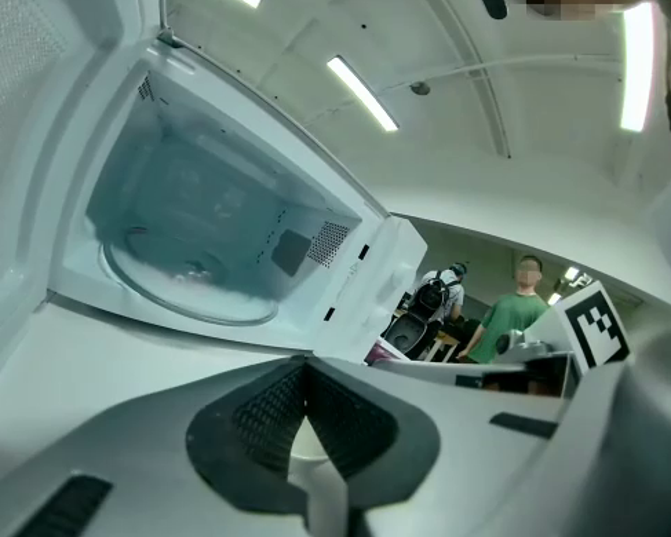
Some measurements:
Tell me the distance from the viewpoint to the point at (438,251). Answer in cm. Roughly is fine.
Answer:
Approx. 401 cm
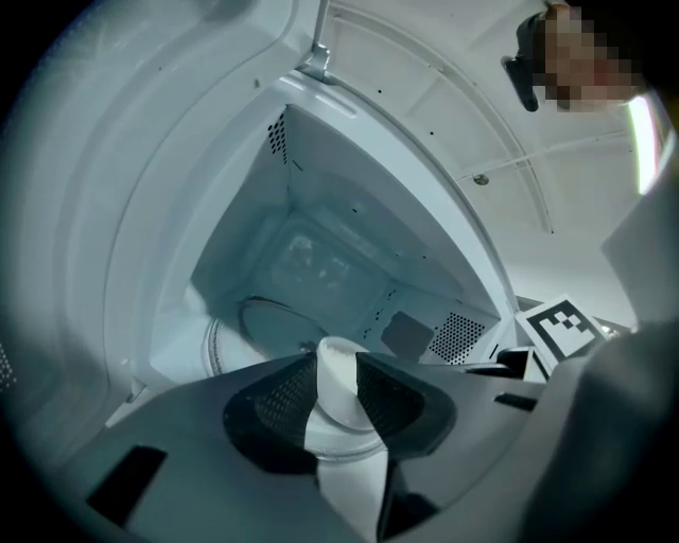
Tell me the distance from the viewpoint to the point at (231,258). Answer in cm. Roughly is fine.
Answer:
Approx. 20 cm
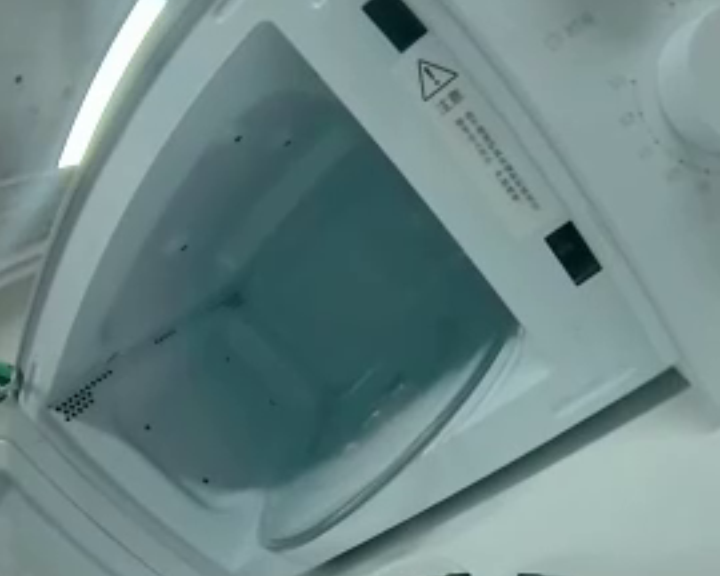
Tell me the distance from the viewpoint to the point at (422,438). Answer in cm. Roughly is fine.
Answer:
Approx. 17 cm
